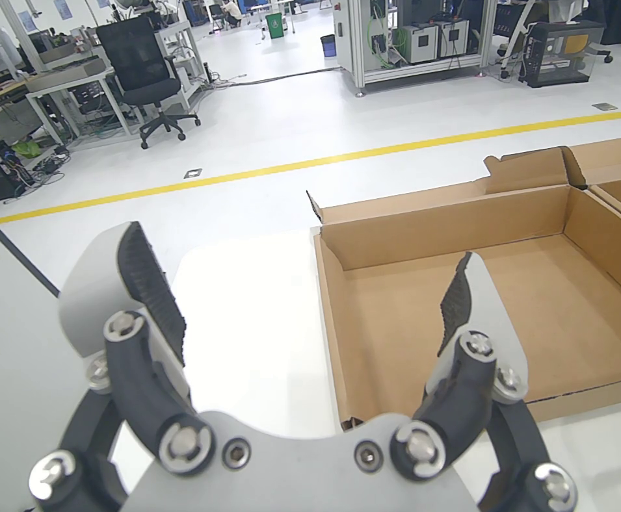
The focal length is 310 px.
**Question:** How much farther off is the spot at (89, 52) than the spot at (160, 228)?
A: 1.1 m
B: 0.7 m
C: 0.5 m
D: 0.3 m
**Answer:** A

**Question:** Where along the depth axis is the spot at (50, 267), counting from the camera?
A: 1.2 m
B: 1.7 m
**Answer:** B

**Question:** Is the spot at (460, 120) set back farther from the camera than the spot at (0, 60)?
A: Yes
B: No
**Answer:** B

**Question:** the depth at the spot at (417, 152)?
A: 2.0 m
B: 1.2 m
**Answer:** A

**Question:** I'm checking: the spot at (471, 391) further than 0.2 m from the camera?
A: No
B: Yes
**Answer:** A

